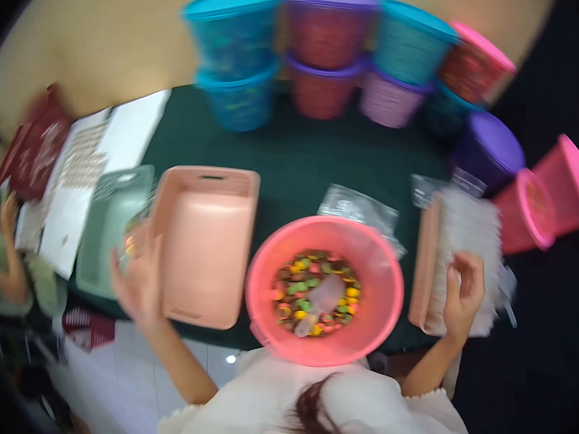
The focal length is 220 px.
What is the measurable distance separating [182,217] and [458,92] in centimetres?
78.6

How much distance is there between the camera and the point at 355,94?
543 mm

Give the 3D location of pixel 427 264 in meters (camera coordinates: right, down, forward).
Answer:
(0.284, 0.101, 0.389)

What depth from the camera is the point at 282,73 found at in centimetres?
47.8

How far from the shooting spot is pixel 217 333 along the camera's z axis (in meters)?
0.413

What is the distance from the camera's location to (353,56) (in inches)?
15.32

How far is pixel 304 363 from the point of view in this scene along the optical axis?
25.1 centimetres

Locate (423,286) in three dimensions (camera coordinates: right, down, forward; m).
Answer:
(0.270, 0.143, 0.375)

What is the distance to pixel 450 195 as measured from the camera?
40.3 cm

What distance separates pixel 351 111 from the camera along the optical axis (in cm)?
60.8

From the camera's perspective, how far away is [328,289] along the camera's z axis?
41.4 cm

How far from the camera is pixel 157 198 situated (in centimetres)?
43.3

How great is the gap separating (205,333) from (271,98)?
59.9cm

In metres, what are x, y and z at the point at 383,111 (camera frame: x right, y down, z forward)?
(0.267, -0.302, 0.543)
